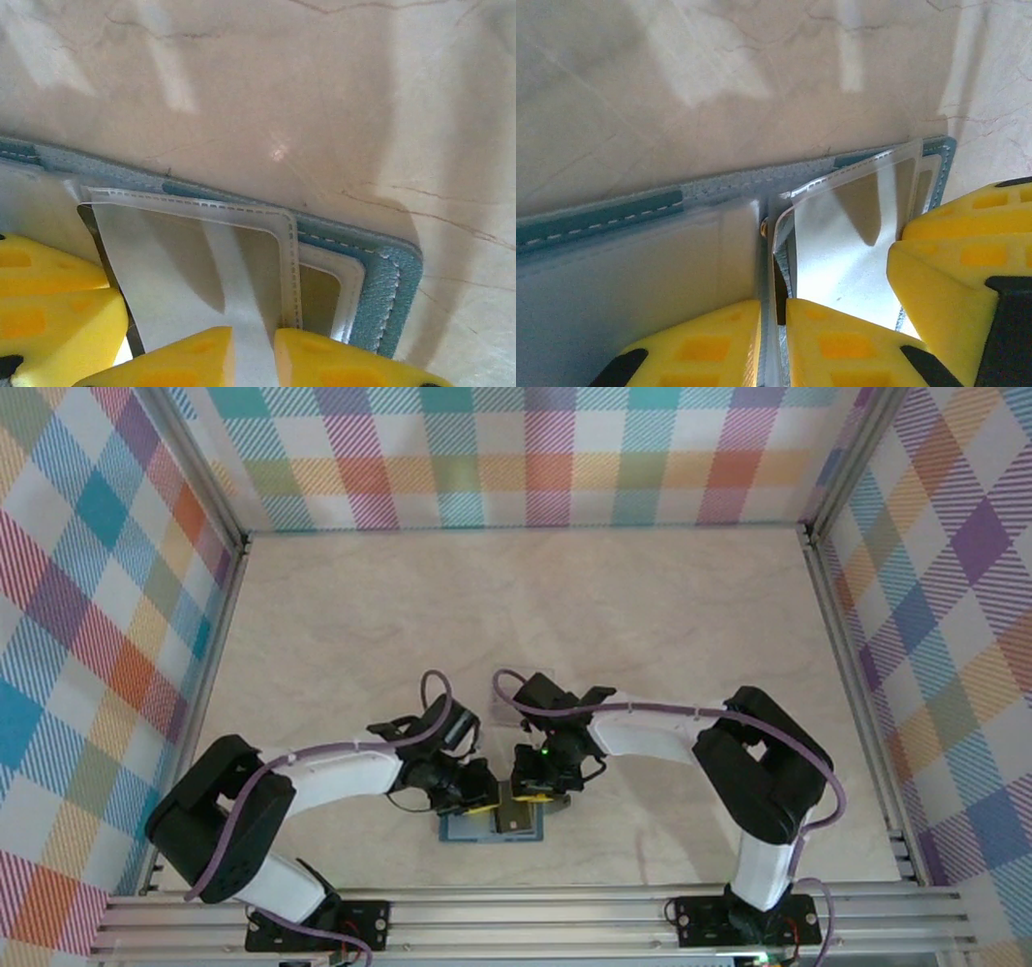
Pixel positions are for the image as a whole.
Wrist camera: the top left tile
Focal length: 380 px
The pale card at [178, 279] — depth? (in mm) Leave out the unit. 96
What's the camera's distance to the point at [454, 309]? (in mm) Leave out the unit. 74
Along the viewing direction, how far away is the point at [26, 238]? (in mm) Leave out the unit. 120
I need to know: is the point at [497, 359] over 100 mm from the camera? True or false? False.
